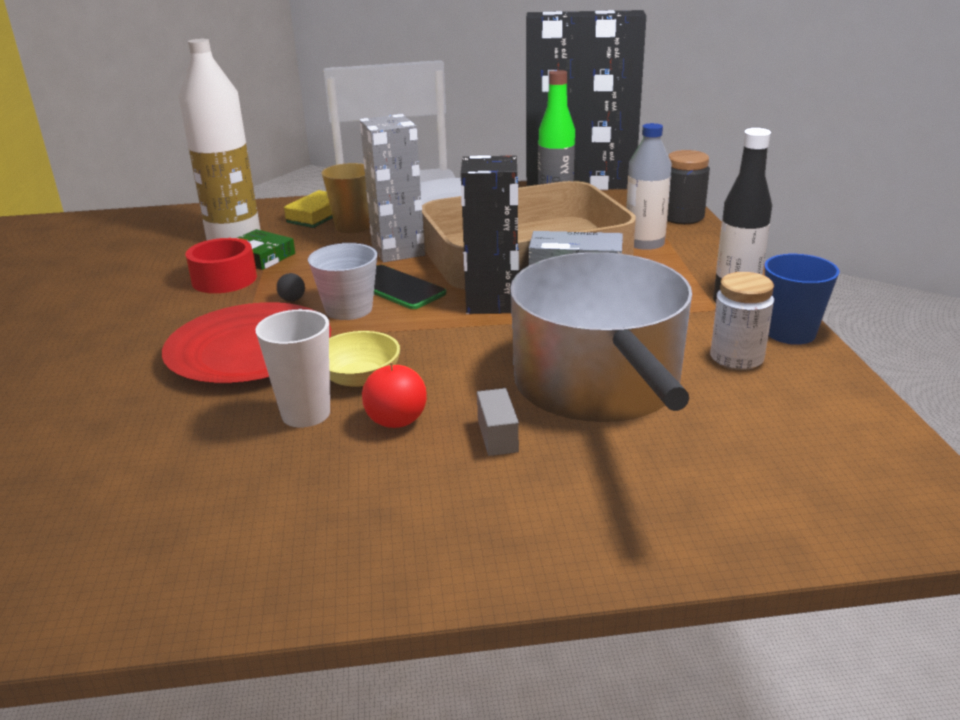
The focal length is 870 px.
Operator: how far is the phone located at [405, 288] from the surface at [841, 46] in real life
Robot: about 2.53 metres
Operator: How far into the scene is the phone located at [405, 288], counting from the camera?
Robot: about 1.23 metres
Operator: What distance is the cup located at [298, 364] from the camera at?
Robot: about 0.90 metres
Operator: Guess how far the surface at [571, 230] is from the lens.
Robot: about 1.42 metres
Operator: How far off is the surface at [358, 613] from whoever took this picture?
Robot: about 0.71 metres
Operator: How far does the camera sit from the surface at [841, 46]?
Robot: about 3.09 metres
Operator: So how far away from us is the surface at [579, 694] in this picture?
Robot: about 1.76 metres
